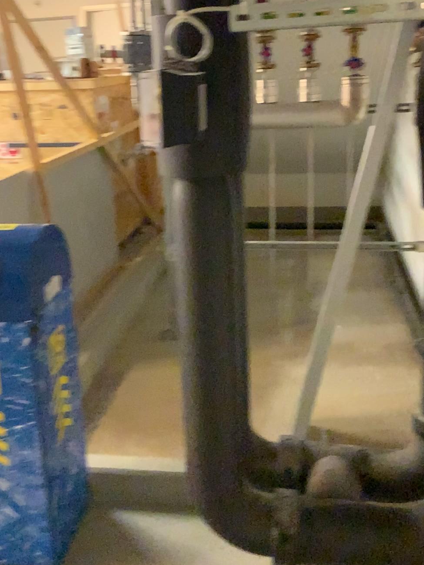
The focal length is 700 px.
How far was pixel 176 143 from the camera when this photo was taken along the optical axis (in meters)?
1.48

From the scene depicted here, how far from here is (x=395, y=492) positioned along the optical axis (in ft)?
6.57

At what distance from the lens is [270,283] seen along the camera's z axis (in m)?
4.01

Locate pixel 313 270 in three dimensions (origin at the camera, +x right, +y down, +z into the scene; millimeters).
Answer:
(572, -68, 3931)

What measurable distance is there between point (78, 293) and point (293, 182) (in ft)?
5.12

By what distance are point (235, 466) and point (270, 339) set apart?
1.93 meters

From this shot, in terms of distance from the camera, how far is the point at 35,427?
212cm

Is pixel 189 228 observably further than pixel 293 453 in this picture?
No

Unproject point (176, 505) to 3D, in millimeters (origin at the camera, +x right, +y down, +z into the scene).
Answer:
(-126, 787, 2513)

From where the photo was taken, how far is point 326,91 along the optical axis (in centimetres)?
336

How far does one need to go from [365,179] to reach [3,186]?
200 cm

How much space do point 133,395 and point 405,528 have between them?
1725 mm

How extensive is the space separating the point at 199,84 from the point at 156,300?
3113mm

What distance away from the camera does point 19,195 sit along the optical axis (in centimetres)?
360

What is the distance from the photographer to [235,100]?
1.50 m

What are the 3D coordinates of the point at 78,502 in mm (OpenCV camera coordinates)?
(-461, 756, 2448)

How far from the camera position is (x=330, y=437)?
2.81 meters

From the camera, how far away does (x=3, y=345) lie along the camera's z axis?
2.04 meters

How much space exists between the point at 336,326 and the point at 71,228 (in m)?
1.71
